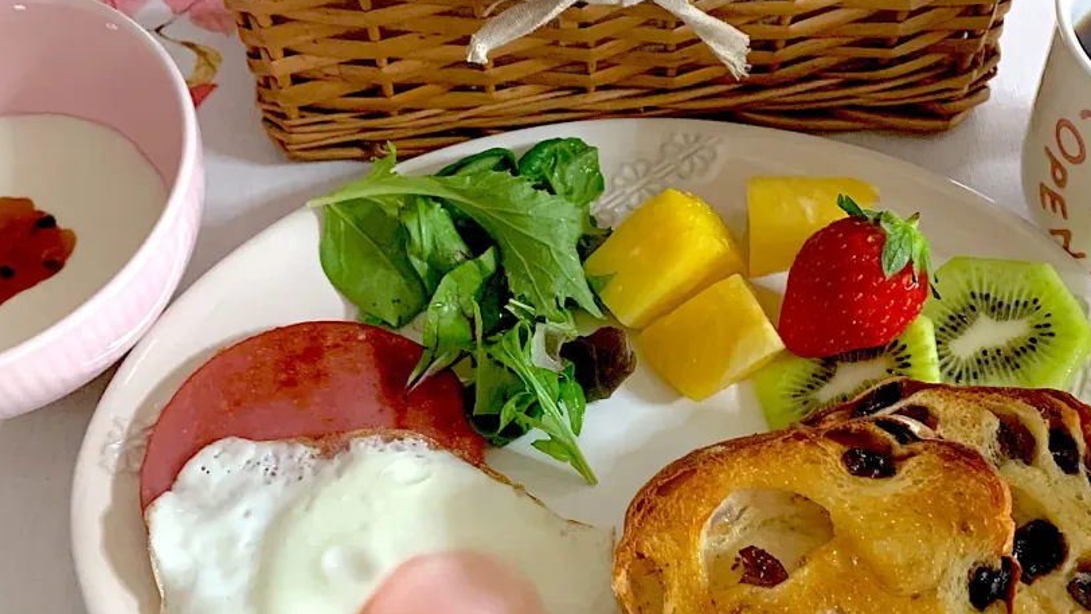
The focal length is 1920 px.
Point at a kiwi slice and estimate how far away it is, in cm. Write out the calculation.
Position in the image: (843, 375)
Edges: (759, 401), (934, 345)
Apparent span = sqrt((934 - 759)**2 + (401 - 345)**2) = 184 px
True span ~ 4.4 cm
Depth = focal length * true span / apparent span = 1920 * 4.4 / 184 = 45.9 cm
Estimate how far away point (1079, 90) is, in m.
0.442
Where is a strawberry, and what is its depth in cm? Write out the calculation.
Position in the image: (855, 284)
Edges: (789, 348), (918, 218)
Apparent span = sqrt((918 - 789)**2 + (348 - 218)**2) = 183 px
True span ~ 4.3 cm
Depth = focal length * true span / apparent span = 1920 * 4.3 / 183 = 45.1 cm
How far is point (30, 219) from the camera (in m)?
0.486
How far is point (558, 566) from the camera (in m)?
0.432
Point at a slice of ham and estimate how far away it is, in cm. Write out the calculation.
Position in the image: (305, 398)
Edges: (160, 414), (456, 379)
Apparent span = sqrt((456 - 160)**2 + (414 - 379)**2) = 298 px
True span ~ 7.1 cm
Depth = focal length * true span / apparent span = 1920 * 7.1 / 298 = 45.7 cm
